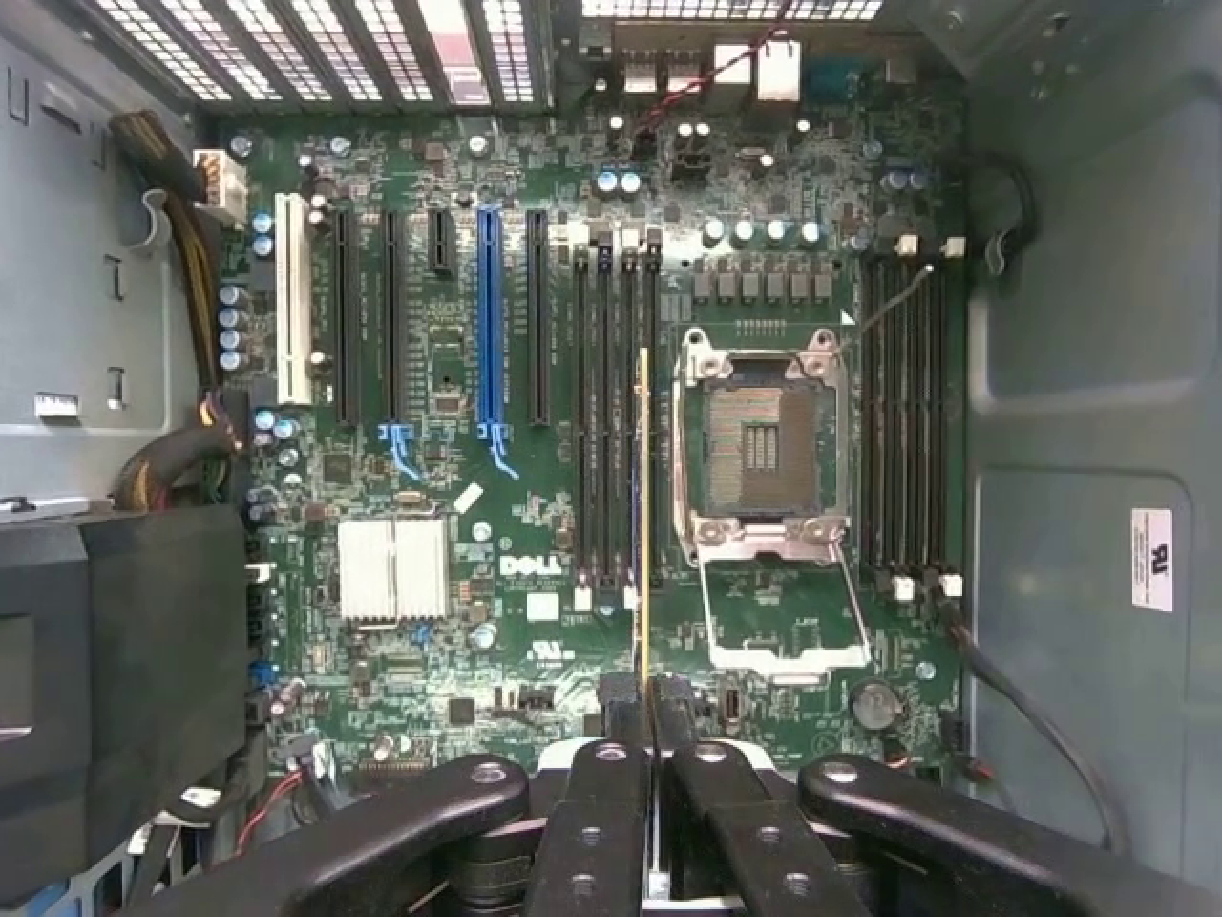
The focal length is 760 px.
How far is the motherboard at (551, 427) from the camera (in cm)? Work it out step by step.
Physical span: about 30.3 cm
Opposite edges: (255, 435), (959, 418)
Apparent span = sqrt((959 - 255)^2 + (435 - 418)^2) = 704 px
Depth = focal length * physical span / apparent span = 760 * 30.3 / 704 = 32.7 cm
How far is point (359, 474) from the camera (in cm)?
32.3
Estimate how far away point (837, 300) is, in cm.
32.6
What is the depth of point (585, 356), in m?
0.322
